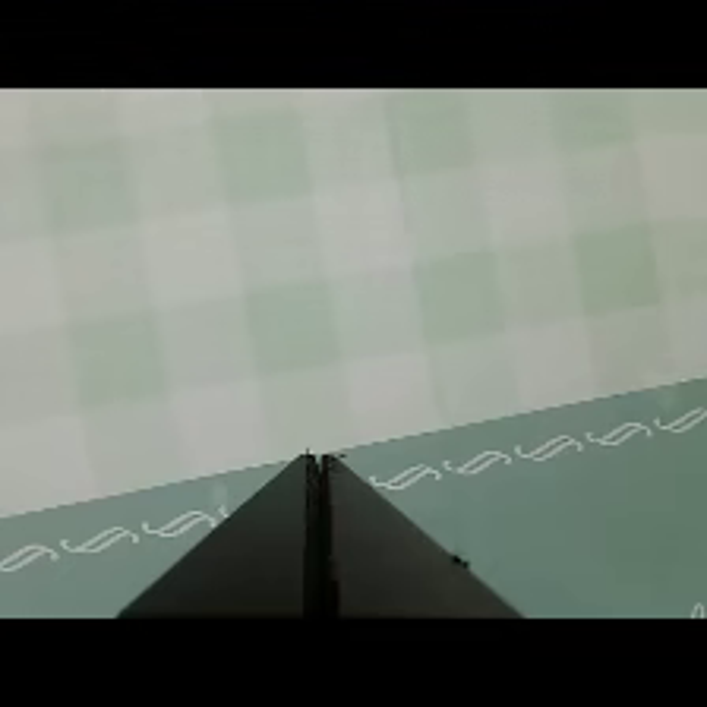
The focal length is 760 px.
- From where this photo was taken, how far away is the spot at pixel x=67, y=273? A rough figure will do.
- ~33 centimeters
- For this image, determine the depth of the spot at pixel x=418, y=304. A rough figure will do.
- ~34 centimeters
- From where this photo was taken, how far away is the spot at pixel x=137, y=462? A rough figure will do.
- ~33 centimeters
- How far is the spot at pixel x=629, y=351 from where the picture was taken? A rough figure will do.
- ~35 centimeters
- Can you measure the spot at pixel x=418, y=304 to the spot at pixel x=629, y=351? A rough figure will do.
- ~10 centimeters
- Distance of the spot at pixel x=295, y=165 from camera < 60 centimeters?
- Yes
